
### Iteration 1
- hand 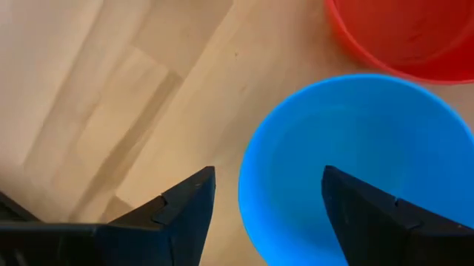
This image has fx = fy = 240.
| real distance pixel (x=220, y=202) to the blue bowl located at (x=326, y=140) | 8.7 centimeters |

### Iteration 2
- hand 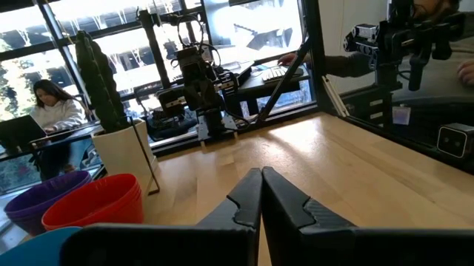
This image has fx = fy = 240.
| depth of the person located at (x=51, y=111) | 242.4 centimeters |
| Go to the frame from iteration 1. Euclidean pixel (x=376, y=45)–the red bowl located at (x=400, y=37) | 1.6 centimeters |
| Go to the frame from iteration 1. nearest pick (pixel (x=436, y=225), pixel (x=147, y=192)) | pixel (x=436, y=225) |
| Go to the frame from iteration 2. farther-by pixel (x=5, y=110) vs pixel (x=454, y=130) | 266.2 centimeters |
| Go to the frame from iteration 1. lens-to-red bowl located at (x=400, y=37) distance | 15.2 centimeters |
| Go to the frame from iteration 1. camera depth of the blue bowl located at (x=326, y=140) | 16.0 centimeters |
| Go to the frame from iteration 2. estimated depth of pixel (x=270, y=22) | 324.2 centimeters |
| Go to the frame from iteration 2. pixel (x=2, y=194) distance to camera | 300.1 centimeters |
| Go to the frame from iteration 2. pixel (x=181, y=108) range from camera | 59.0 centimeters |
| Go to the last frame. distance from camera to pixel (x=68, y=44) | 301.0 centimeters |
